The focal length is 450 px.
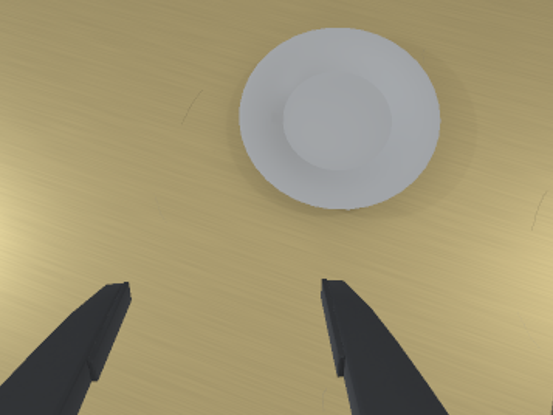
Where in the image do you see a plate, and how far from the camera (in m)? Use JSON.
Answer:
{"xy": [340, 118], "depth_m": 0.347}

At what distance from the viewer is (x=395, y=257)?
0.32 meters

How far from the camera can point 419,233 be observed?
0.33m

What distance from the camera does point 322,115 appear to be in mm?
348

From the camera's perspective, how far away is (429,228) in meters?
0.33

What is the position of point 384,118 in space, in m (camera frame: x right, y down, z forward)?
(0.083, -0.068, 0.346)

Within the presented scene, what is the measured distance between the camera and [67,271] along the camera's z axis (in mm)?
327

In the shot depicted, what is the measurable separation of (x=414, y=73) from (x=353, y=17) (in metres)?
0.07

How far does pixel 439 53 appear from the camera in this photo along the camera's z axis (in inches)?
14.31

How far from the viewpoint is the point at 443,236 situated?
32.6 centimetres

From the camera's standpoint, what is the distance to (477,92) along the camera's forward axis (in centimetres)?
35.4

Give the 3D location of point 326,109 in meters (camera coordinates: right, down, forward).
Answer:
(0.038, -0.076, 0.350)

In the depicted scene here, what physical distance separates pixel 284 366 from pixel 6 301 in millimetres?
204
